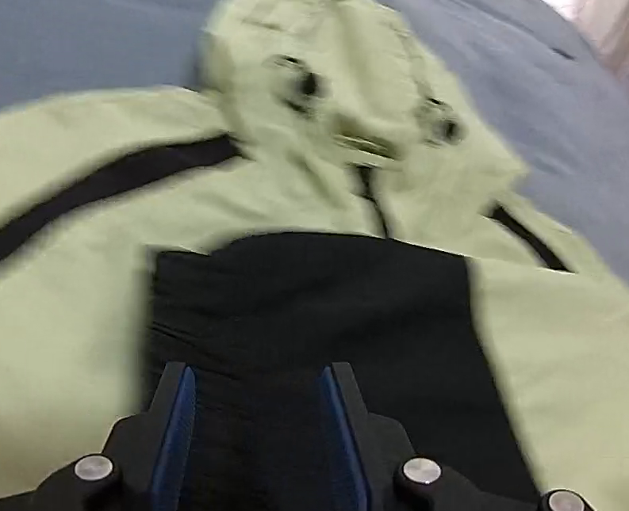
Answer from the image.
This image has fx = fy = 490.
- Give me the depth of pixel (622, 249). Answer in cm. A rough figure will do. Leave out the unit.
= 43
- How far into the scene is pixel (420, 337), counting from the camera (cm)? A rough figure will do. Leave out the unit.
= 24
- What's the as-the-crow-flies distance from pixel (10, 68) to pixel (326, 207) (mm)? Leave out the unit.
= 224
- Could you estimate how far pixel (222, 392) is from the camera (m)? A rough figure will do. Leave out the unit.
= 0.19
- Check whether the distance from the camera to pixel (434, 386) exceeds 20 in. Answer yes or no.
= no
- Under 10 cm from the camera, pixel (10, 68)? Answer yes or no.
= no
